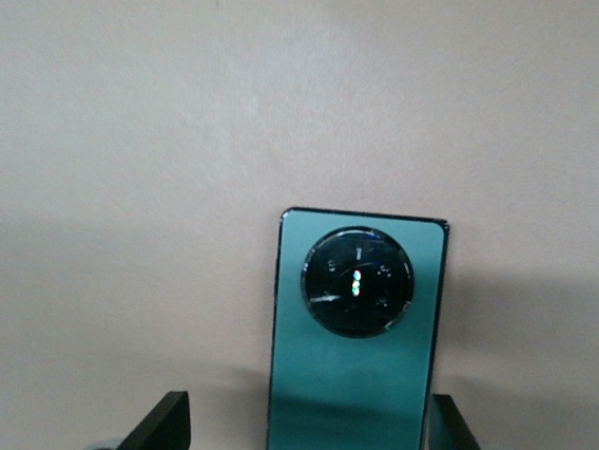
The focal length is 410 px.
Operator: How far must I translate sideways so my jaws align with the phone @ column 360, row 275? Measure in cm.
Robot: Right 1.9 centimetres.
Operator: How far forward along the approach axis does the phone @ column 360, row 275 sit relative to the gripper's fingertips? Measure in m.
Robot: 0.007 metres.
